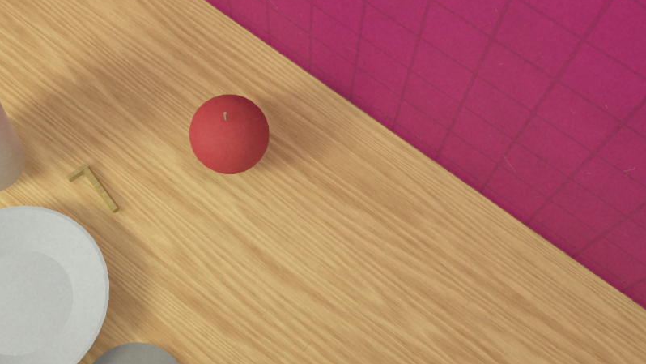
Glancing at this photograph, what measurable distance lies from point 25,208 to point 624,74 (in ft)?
1.504

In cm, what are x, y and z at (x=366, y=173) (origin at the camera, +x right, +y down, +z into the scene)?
(3.7, -0.7, 65.2)

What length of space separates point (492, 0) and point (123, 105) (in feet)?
1.183

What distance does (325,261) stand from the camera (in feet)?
2.046

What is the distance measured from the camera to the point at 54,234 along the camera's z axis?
24.04 inches

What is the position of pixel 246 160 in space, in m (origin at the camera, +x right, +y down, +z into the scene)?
(-0.062, -0.018, 0.608)

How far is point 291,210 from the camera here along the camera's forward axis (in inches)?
25.13

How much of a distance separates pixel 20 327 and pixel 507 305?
39.2cm

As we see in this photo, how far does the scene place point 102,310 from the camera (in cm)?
58.2

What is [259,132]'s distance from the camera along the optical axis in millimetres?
608

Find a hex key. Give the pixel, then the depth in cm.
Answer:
[95, 184], 63.4 cm

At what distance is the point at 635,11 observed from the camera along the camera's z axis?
0.375 meters

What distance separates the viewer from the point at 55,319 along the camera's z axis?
59.6cm

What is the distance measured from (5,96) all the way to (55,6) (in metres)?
0.100

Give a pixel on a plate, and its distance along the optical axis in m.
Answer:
(22, 297), 0.602 m

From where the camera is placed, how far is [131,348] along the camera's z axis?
591mm
